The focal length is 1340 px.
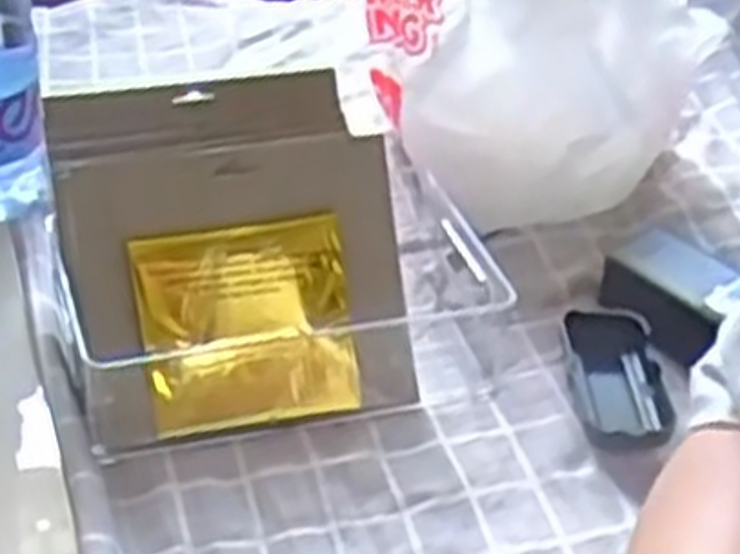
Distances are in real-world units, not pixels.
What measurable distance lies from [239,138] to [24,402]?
1.298ft

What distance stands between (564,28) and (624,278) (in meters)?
0.171

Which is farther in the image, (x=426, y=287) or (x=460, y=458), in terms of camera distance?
(x=426, y=287)

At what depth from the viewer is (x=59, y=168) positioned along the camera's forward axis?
0.781 metres

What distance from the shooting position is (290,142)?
0.819 metres

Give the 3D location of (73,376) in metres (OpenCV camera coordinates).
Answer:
(-0.172, 0.059, 0.770)

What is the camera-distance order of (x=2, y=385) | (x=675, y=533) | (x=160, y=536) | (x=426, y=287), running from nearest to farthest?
(x=675, y=533), (x=160, y=536), (x=426, y=287), (x=2, y=385)

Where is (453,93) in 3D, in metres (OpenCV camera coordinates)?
(0.057, -0.126, 0.929)

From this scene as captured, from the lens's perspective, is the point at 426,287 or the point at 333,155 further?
the point at 426,287

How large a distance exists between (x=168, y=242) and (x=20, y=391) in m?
0.368

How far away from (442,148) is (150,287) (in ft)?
0.876

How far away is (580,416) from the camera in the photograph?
81.4 cm

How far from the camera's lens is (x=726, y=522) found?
1.346 feet

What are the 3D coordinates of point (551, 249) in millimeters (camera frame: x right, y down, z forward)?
(122, -19, 937)

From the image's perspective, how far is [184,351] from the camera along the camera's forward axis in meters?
0.771

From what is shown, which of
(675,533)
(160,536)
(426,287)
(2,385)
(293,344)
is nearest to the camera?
(675,533)

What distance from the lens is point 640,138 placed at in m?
0.969

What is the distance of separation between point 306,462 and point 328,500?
3.2 cm

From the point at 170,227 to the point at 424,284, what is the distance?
197 mm

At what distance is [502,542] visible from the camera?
73.3 cm

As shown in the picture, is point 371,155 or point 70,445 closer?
point 70,445

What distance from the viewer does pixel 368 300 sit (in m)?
0.825

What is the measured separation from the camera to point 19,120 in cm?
86.1
